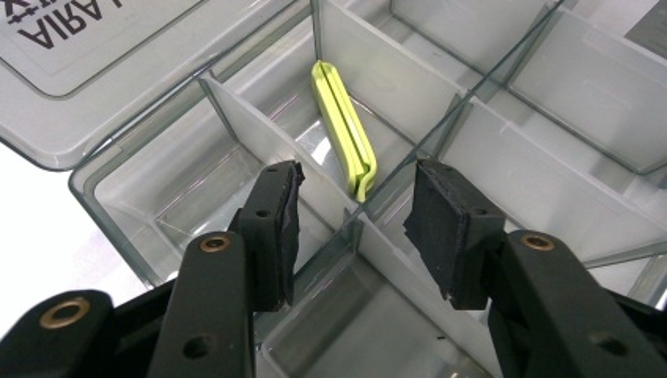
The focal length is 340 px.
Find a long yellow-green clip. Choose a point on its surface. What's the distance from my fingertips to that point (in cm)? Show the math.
Where the fingertips would meet: pixel (364, 194), depth ~ 11.2 cm
Long yellow-green clip: pixel (351, 142), depth ~ 12.5 cm
Ahead = object depth - fingertip depth = 12.5 - 11.2 = 1.3 cm
Right of the fingertips ~ -0.3 cm
Down from the fingertips ~ -1.9 cm
Total distance = sqrt(ahead**2 + right**2 + down**2) = sqrt(1.3**2 + (-0.3)**2 + (-1.9)**2) = 2.3 cm
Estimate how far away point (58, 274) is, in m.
0.125
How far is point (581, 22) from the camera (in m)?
0.108
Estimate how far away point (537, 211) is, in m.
0.113
